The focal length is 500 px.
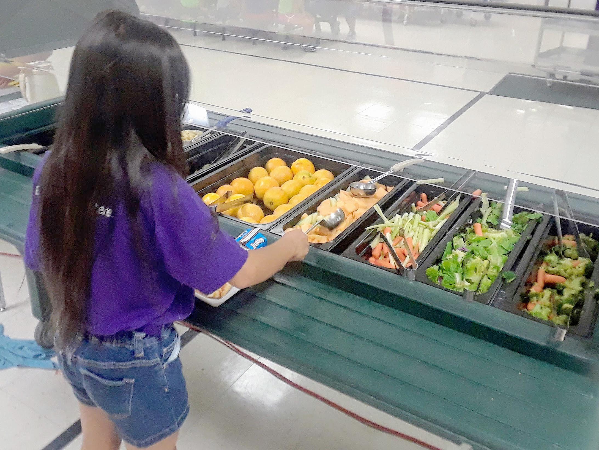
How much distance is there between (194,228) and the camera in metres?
0.91

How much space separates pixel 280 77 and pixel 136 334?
31.7 inches

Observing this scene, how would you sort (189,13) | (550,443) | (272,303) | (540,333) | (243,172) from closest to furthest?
(550,443) → (540,333) → (272,303) → (189,13) → (243,172)

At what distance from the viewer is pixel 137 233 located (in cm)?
90

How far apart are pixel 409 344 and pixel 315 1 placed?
2.81ft

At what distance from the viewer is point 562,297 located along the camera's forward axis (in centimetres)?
113

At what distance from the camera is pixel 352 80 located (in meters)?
1.31

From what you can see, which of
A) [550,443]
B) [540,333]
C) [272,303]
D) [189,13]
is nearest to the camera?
[550,443]

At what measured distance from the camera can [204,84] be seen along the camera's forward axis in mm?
1450

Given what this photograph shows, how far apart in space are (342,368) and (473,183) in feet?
2.34

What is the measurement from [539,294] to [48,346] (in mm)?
1276

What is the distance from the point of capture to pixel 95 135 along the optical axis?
34.4 inches

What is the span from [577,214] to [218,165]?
1132 millimetres

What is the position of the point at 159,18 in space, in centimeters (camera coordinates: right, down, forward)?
(-43, -63, 152)

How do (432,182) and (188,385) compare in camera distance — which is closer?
(432,182)

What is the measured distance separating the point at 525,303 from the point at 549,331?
16cm

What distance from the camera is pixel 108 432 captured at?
1.34 m

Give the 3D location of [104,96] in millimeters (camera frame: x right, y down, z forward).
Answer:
(-333, -220, 847)

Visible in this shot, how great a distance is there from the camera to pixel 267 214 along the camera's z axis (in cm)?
167

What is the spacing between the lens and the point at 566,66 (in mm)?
892

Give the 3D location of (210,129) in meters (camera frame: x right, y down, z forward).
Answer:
(-0.31, -0.33, 1.71)

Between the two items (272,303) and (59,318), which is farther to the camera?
(272,303)
